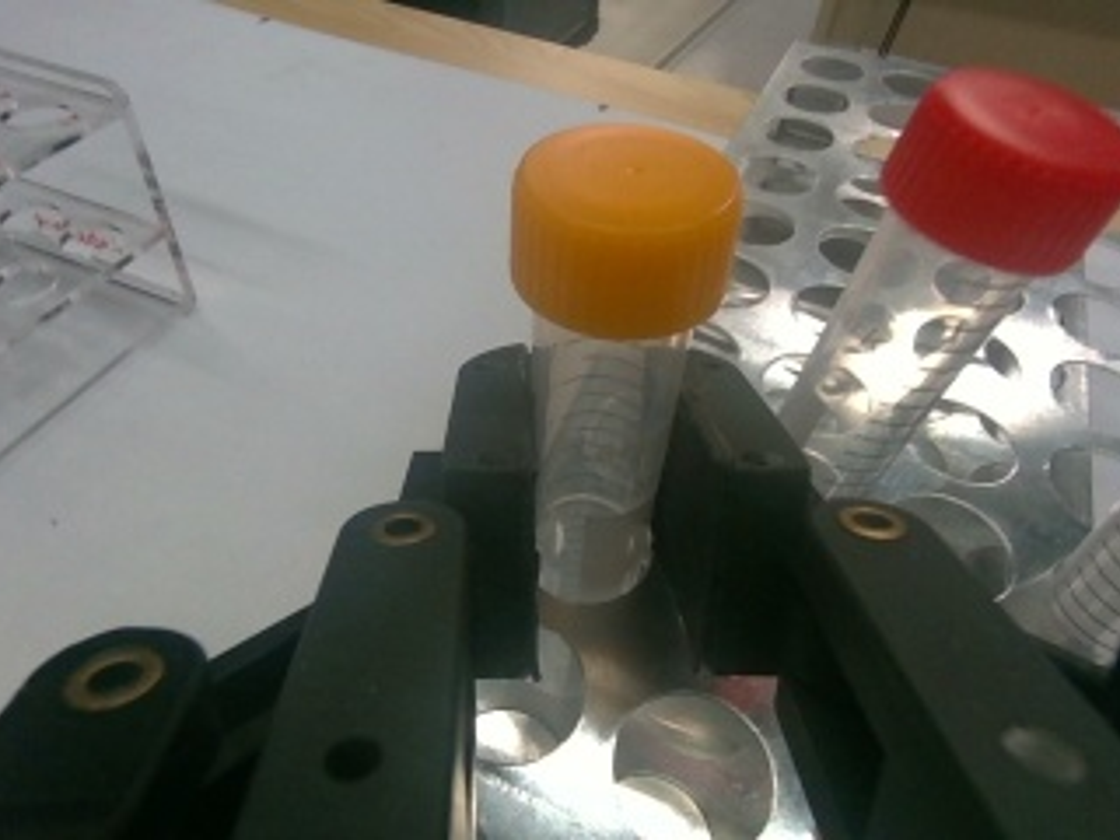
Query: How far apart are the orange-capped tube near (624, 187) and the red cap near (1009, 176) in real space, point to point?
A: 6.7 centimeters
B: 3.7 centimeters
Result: B: 3.7 centimeters
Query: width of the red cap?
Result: 1.9 centimeters
